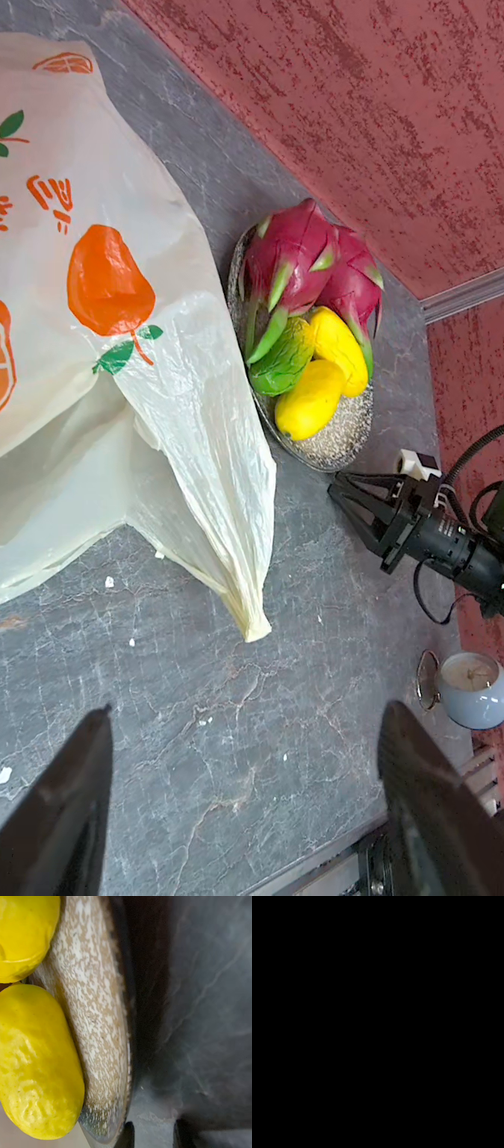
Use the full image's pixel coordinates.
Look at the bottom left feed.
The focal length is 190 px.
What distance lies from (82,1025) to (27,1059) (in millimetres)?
36

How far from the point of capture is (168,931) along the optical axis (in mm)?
61

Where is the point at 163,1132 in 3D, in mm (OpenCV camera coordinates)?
(22, 59, 105)

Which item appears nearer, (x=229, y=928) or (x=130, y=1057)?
(x=229, y=928)

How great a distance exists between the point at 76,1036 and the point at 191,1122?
84 mm

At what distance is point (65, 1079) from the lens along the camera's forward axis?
122mm

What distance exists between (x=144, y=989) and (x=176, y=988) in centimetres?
1.8

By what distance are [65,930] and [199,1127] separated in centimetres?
10.1

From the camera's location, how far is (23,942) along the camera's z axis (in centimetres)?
8.6

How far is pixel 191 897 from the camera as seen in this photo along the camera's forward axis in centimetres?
5.2

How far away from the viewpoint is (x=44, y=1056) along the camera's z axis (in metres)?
0.116

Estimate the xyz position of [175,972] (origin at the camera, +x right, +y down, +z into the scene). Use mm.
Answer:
(17, -16, 64)

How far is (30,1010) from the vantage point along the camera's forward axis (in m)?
0.116

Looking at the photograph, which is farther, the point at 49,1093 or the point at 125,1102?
the point at 49,1093

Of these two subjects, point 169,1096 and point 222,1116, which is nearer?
point 222,1116

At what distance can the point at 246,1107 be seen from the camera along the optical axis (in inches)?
2.20

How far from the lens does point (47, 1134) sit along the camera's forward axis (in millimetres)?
128
